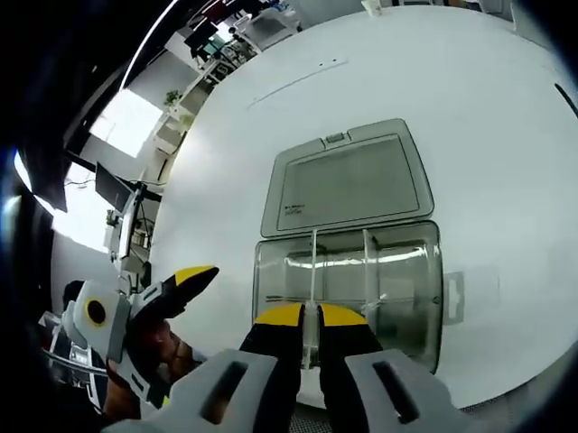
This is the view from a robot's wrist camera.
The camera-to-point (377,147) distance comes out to 18.3 cm.
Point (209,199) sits 36.1 cm from the camera.
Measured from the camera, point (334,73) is 29.8 cm away.
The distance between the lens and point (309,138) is 26.6 cm.
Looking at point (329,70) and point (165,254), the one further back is point (165,254).
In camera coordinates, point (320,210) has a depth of 18.9 cm.
